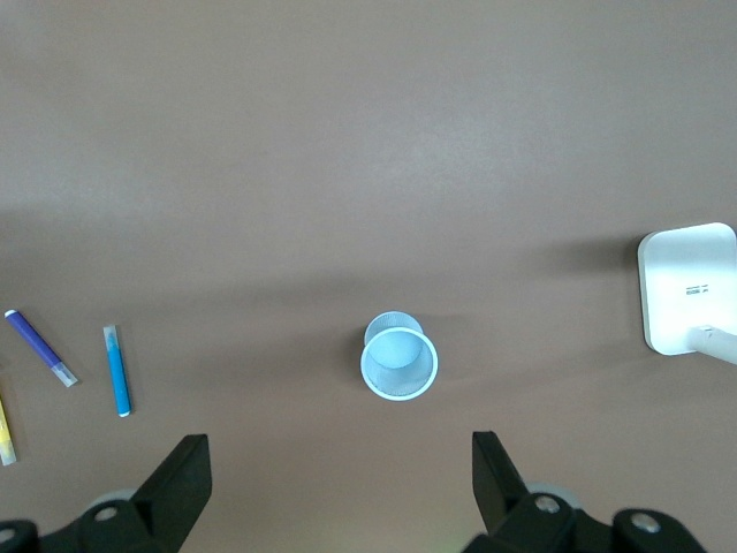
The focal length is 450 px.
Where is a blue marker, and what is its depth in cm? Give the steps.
Position in the image: (16, 319)
Edges: (9, 311), (73, 384)
Size in pixels = √((73 - 9)² + (384 - 311)²) = 97 px
True size ≈ 13.1 cm
Depth = focal length × true size / size in pixels = 450 × 13.1 / 97 = 60.8 cm
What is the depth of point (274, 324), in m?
0.61
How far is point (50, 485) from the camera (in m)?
0.66
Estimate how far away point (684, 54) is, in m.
0.55
